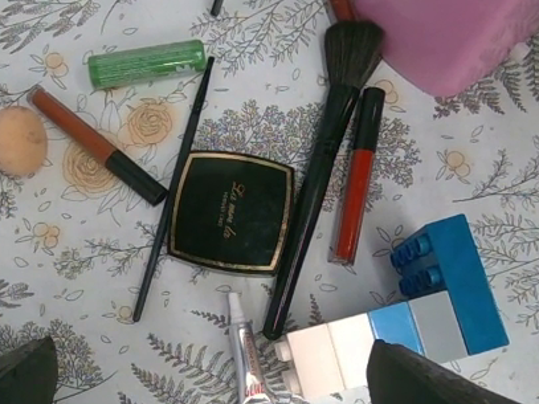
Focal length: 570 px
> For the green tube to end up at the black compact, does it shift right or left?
Right.
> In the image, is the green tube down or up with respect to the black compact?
Up.
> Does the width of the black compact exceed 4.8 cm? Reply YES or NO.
YES.
